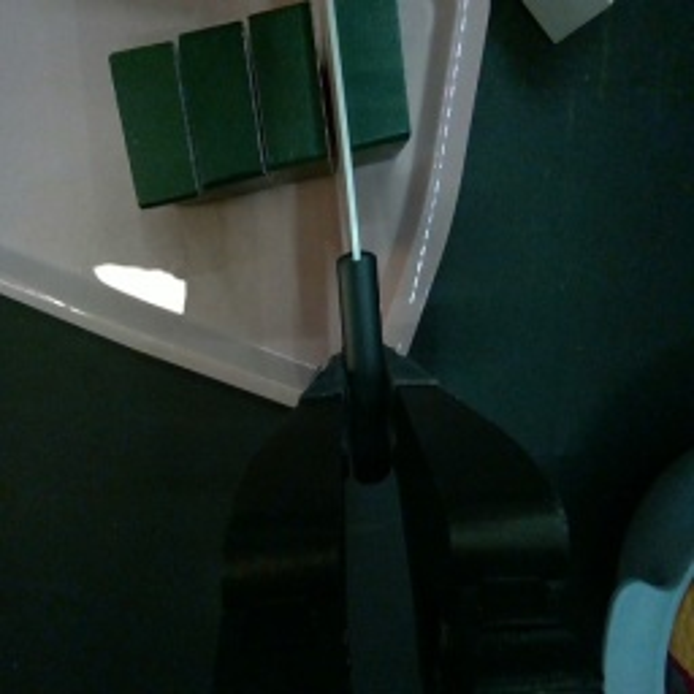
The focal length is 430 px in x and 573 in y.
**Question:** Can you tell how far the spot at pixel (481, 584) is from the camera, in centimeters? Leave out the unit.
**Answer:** 7.2

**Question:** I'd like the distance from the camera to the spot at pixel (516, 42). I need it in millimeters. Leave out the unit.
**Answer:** 183

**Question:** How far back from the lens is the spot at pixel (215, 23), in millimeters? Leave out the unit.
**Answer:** 180

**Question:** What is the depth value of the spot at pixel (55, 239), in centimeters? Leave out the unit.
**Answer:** 18.7

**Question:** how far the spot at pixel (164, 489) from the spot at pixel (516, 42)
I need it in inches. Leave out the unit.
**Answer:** 8.7

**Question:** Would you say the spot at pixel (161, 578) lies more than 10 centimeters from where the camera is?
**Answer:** Yes

